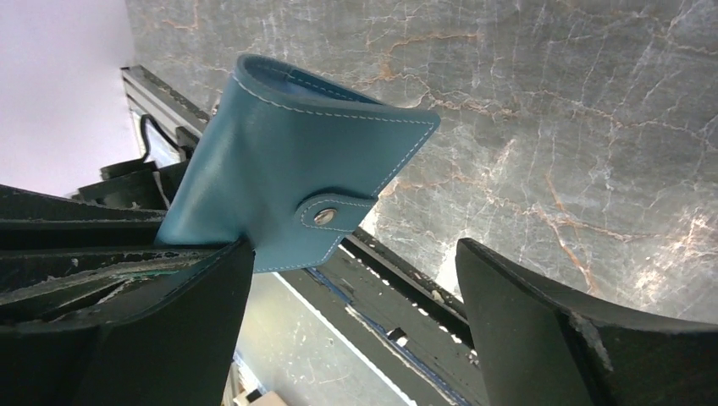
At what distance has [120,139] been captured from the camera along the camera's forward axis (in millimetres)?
672

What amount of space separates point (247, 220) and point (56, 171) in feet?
2.248

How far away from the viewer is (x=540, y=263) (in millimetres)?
217

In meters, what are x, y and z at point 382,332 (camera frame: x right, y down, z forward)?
(0.024, 0.124, 0.352)

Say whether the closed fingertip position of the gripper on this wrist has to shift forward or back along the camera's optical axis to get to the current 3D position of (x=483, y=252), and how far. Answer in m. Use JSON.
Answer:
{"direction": "back", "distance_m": 0.027}

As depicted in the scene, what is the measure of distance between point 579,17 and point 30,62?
2.263ft

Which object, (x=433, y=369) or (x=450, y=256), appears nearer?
(x=450, y=256)

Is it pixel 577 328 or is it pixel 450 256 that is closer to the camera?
pixel 577 328

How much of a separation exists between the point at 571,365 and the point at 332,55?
258mm

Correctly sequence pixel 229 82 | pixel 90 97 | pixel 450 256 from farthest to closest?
pixel 90 97, pixel 450 256, pixel 229 82

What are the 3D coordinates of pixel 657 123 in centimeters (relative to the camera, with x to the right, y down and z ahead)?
(13.0, -3.5, 15.7)

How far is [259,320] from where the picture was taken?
58.0 cm

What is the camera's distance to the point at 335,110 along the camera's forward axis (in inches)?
4.01

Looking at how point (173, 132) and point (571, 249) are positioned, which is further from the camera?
point (173, 132)

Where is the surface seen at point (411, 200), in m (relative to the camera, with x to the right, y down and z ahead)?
(0.040, -0.003, 0.272)

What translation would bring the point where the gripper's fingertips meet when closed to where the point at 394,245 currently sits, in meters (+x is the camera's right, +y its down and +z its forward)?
(0.032, 0.017, 0.153)

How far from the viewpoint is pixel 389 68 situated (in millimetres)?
244

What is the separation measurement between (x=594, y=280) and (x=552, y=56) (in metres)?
0.121

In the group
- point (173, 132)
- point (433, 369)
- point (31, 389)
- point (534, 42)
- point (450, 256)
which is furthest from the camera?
point (173, 132)

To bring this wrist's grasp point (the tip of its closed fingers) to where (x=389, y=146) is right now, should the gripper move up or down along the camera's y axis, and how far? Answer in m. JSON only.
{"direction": "up", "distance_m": 0.037}

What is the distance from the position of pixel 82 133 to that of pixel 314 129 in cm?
69.8

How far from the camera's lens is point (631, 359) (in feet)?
0.180

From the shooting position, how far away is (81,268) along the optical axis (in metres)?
0.118

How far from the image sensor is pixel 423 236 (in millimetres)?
275

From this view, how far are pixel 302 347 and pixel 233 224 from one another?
0.412 meters

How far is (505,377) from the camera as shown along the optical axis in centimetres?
10.1

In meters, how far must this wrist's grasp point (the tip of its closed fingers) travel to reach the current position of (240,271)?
0.045
